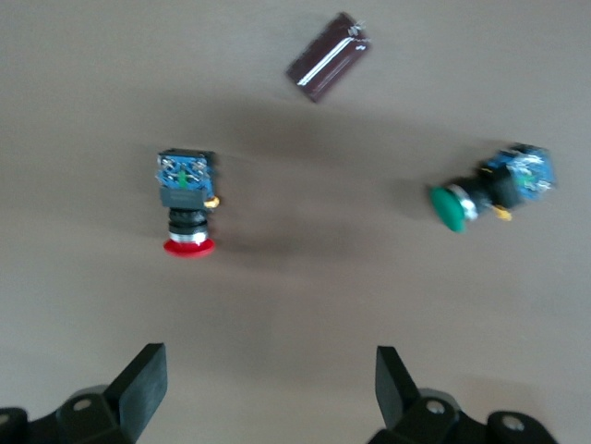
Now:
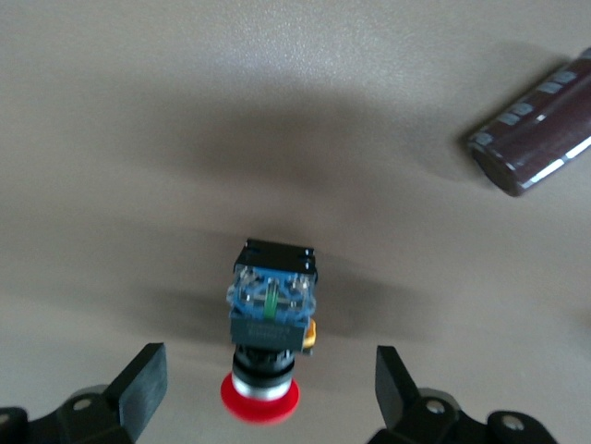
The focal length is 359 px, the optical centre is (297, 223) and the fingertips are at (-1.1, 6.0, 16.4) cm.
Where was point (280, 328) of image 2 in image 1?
[189, 193]
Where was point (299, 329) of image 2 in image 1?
[201, 193]
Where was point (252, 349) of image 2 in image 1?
[175, 209]
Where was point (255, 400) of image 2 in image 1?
[183, 244]
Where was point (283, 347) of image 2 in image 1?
[194, 207]
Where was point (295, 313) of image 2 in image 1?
[197, 183]
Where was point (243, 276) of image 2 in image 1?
[164, 162]
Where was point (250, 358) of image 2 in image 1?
[175, 215]
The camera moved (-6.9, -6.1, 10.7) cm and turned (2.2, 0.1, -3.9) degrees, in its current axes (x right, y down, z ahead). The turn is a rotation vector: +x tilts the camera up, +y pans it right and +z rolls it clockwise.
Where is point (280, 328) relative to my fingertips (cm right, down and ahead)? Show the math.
In image 1: (189, 193)
Lens distortion: small
Without the rotation = (189, 193) rotated by (-2.2, -0.1, 3.9) degrees = (190, 200)
Shift in y = 200 − 328 = -128 px
Pixels from centre = 200 − 223 = -23 px
Depth = (focal length × move down − pixels from centre × move ahead) / shift = (359 × (-6.1) − (-23) × 10.7) / (-128) = (-2189.9 − (-246.1)) / (-128) = -1943.8 / (-128) = 15.2 cm
Right of the camera = (x − centre x) × depth / focal length = (280 − 297) × 15.2 / 359 = -0.7 cm
Down from the camera = (y − centre y) × depth / focal length = (328 − 223) × 15.2 / 359 = 4.4 cm
From the fingertips = (right, down, depth) − fingertips = (-0.7, 4.4, 15.2) − (-1.1, 6.0, 16.4) = (0.4, -1.6, -1.2) cm
Between the fingers? maybe
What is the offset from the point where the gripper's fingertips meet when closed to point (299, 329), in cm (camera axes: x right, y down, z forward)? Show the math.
In image 1: (201, 193)
Lens distortion: small
Without the rotation = (201, 193) rotated by (-2.2, -0.1, 3.9) degrees = (202, 200)
Shift in y = 200 − 329 = -129 px
Pixels from centre = 200 − 223 = -23 px
Depth = (focal length × move down − pixels from centre × move ahead) / shift = (359 × (-6.1) − (-23) × 10.7) / (-129) = (-2189.9 − (-246.1)) / (-129) = -1943.8 / (-129) = 15.1 cm
Right of the camera = (x − centre x) × depth / focal length = (299 − 297) × 15.1 / 359 = 0.1 cm
Down from the camera = (y − centre y) × depth / focal length = (329 − 223) × 15.1 / 359 = 4.5 cm
From the fingertips = (right, down, depth) − fingertips = (0.1, 4.5, 15.1) − (-1.1, 6.0, 16.4) = (1.2, -1.5, -1.3) cm
Between the fingers? maybe
